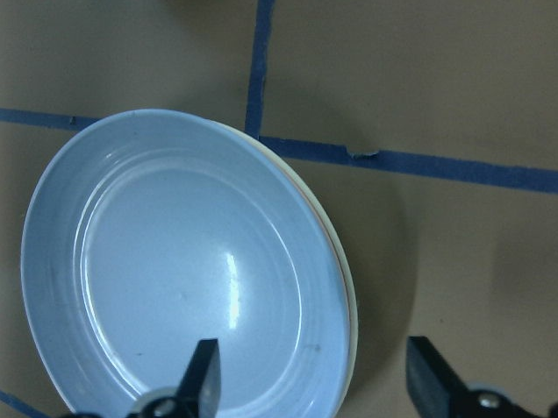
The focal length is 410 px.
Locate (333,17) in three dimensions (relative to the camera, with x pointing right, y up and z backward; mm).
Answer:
(27, 95, -200)

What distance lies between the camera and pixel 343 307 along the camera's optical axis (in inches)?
7.26

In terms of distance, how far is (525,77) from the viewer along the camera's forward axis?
0.17 metres

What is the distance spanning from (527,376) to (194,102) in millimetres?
222

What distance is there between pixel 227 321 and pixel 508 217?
0.16 m

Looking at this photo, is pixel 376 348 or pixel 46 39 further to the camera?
pixel 46 39

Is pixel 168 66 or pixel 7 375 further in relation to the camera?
pixel 7 375

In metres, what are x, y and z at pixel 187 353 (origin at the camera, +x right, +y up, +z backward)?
(-0.056, -0.089, -0.249)

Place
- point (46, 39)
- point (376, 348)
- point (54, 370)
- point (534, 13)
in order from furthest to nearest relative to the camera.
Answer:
point (46, 39) → point (54, 370) → point (534, 13) → point (376, 348)

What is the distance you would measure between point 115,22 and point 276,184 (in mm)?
160

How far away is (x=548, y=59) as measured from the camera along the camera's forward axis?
16.7cm

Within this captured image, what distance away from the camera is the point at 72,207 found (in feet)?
0.82

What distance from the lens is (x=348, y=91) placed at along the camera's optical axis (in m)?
0.20

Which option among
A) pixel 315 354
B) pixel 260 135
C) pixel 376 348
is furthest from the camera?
pixel 260 135

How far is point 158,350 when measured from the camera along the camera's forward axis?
25.7 cm

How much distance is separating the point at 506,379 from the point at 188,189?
0.615 ft

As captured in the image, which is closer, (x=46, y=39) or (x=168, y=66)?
(x=168, y=66)

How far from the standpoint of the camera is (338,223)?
0.21m

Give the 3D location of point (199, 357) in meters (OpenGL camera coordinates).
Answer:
(-0.025, -0.047, -0.130)

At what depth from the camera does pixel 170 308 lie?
252 mm

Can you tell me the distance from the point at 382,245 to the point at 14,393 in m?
0.33

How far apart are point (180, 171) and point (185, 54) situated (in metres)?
0.07

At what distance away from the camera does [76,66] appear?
27.3 cm
